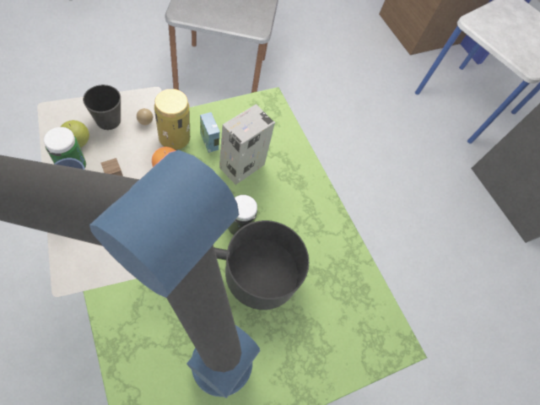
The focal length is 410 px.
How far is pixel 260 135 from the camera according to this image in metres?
0.905

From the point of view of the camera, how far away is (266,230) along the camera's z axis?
3.008 ft

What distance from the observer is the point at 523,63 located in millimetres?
1816

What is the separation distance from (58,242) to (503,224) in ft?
6.176

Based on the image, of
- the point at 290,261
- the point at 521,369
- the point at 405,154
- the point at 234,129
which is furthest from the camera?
the point at 405,154

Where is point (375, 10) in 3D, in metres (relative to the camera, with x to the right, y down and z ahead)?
(0.644, -1.185, 2.594)

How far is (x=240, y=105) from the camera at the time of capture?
1.143m

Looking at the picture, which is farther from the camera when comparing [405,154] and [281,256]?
[405,154]

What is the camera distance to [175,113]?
3.029 feet

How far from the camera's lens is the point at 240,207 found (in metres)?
0.881

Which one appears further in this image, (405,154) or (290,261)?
(405,154)

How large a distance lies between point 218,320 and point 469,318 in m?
1.530

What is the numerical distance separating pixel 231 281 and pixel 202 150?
379mm

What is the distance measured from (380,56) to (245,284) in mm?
1937

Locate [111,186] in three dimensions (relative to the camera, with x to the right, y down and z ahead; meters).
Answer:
(-0.142, -0.014, 0.363)

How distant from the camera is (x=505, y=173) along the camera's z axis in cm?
192.2

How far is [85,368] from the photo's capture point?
1.418m
